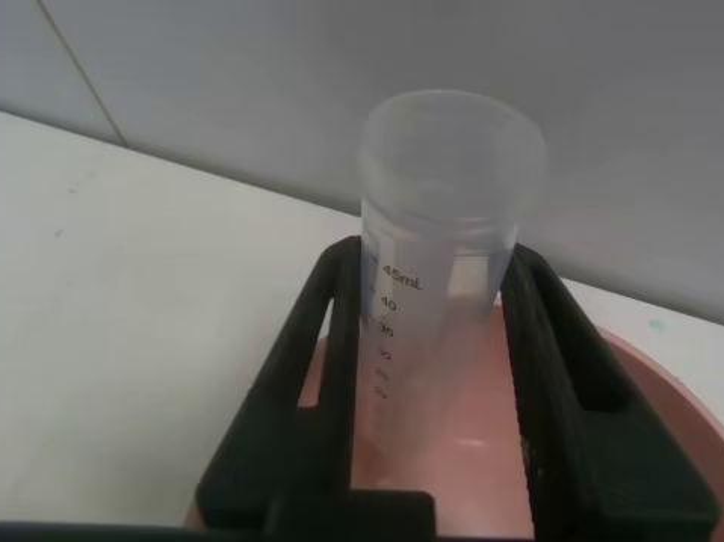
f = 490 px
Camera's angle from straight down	29 deg
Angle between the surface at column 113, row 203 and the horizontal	0 deg
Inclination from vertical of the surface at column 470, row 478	79 deg
